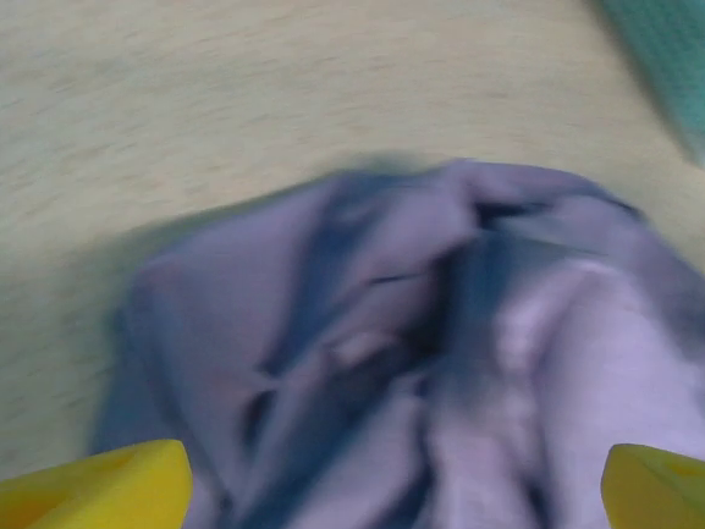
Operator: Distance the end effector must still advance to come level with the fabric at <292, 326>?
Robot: 12.3 cm.
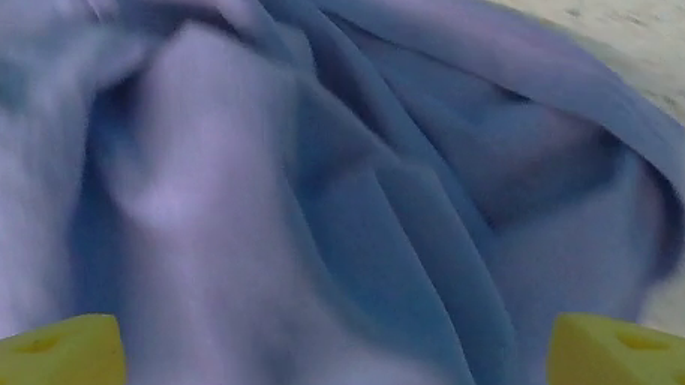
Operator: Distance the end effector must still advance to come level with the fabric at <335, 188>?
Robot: 6.4 cm.
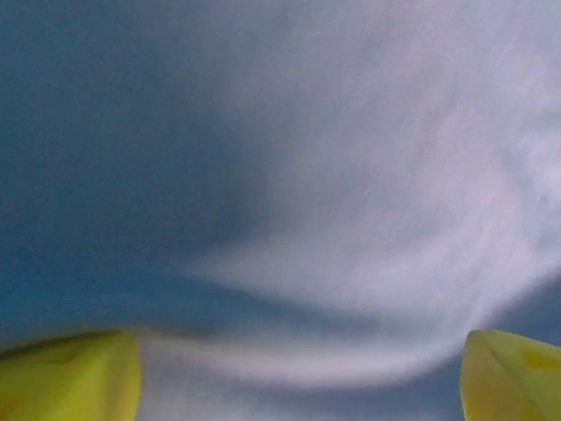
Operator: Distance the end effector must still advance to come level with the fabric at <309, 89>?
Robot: 3.9 cm.
